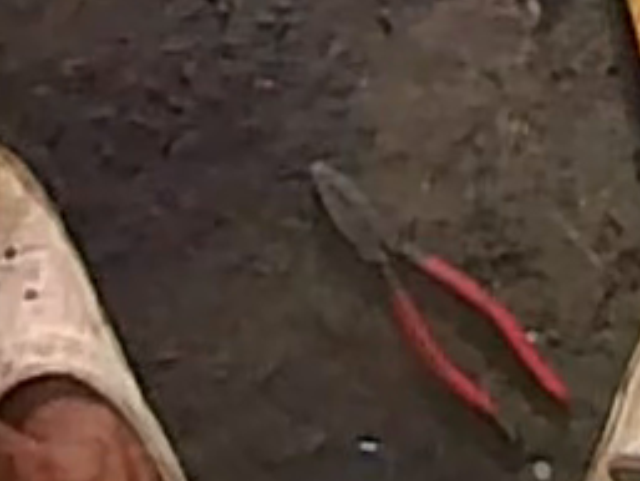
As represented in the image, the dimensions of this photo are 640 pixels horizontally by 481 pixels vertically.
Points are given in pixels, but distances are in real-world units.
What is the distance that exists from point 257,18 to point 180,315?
161mm

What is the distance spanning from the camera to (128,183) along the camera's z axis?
0.866 meters

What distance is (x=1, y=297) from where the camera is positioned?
2.654 feet

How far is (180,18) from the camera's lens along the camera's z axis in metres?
0.869

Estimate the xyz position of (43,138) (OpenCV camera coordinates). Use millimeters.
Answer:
(-144, -54, 866)

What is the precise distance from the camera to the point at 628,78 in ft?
2.779

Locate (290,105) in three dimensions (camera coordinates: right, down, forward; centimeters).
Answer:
(-1.6, -7.1, 86.9)

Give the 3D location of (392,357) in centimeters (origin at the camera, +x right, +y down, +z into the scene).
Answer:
(3.8, 6.0, 85.8)

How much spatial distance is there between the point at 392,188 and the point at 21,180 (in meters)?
0.189

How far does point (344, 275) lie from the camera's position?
855 millimetres

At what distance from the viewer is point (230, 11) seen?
87.0 cm

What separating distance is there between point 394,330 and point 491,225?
0.242 feet

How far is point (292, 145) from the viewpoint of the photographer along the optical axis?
868mm

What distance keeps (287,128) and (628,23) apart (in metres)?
0.187

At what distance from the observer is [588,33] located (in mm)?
850

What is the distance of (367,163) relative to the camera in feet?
2.822

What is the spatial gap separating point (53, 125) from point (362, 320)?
0.626 feet

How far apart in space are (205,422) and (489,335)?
15.3 cm
